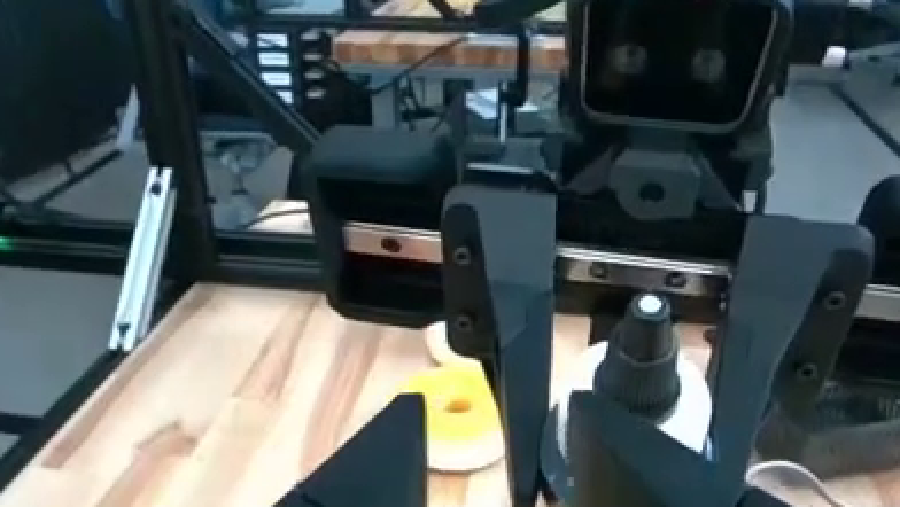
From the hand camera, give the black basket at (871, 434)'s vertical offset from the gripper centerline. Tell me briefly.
Offset is 16.3 cm down.
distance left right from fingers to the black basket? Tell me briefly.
Roughly 23.5 cm right.
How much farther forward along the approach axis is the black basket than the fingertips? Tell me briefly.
28.0 cm.
